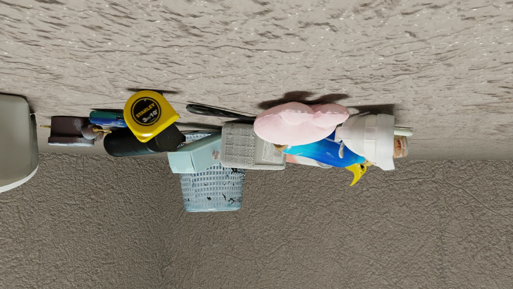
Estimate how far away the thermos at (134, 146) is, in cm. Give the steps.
Edge pixels: (103, 143), (185, 137)
Real span across the line of sight ~ 18.4 cm
Span in the image = sqrt((185 - 103)**2 + (143 - 137)**2) = 82 px
Focal length ~ 370 px
Depth = focal length * real span / span in the image = 370 * 18.4 / 82 = 83.0 cm
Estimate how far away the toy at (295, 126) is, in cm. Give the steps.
Edge pixels: (256, 117), (345, 121)
Real span across the line of sight ~ 12.5 cm
Span in the image = sqrt((345 - 256)**2 + (121 - 117)**2) = 89 px
Depth = focal length * real span / span in the image = 370 * 12.5 / 89 = 52.0 cm
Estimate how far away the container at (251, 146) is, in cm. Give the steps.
Edge pixels: (220, 155), (285, 155)
Real span across the line of sight ~ 12.4 cm
Span in the image = 285 - 220 = 65 px
Depth = focal length * real span / span in the image = 370 * 12.4 / 65 = 70.6 cm
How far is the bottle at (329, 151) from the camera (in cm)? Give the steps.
Edge pixels: (282, 151), (365, 159)
Real span across the line of sight ~ 15.2 cm
Span in the image = sqrt((365 - 282)**2 + (159 - 151)**2) = 83 px
Depth = focal length * real span / span in the image = 370 * 15.2 / 83 = 67.8 cm
